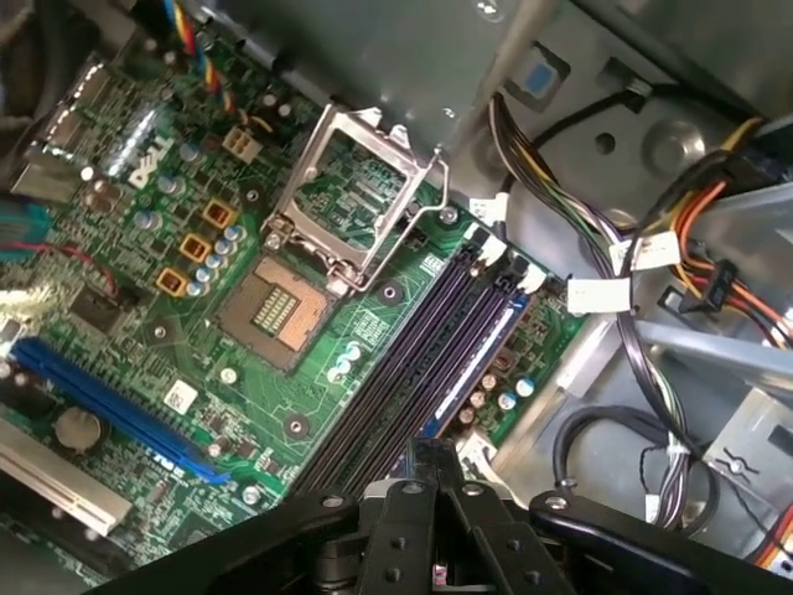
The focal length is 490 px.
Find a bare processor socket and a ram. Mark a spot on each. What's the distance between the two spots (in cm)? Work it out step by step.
Bare processor socket: at (278, 304), depth ≈ 22.1 cm
Ram: at (476, 355), depth ≈ 21.0 cm
Difference across the image ≈ 9.0 cm
Depth difference = 22.1 - 21.0 = 1.1 cm
Distance = sqrt(difference across the image^2 + depth difference^2) = sqrt(9.0^2 + 1.1^2) = 9.1 cm
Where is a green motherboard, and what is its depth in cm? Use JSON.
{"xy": [372, 334], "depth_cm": 22.3}
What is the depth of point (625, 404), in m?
0.237
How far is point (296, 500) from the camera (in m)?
0.104
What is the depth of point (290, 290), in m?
0.219
